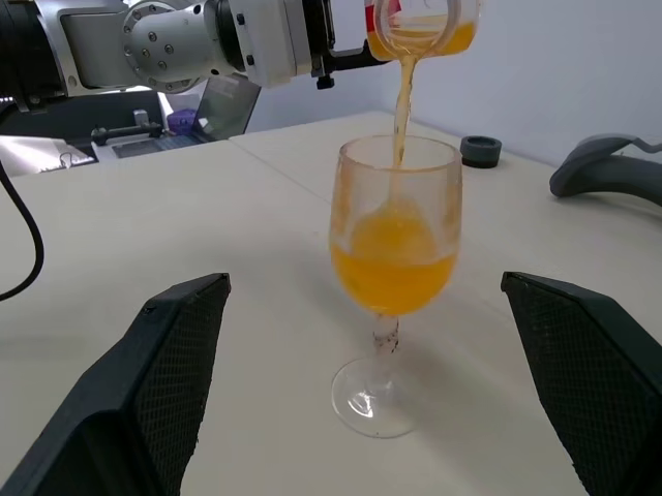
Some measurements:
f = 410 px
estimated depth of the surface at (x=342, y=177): 0.19 metres.
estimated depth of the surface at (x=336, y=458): 0.24 metres.
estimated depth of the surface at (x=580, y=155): 0.49 metres.
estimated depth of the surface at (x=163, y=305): 0.08 metres.
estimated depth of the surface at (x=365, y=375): 0.29 metres.
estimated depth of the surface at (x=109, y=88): 0.27 metres.
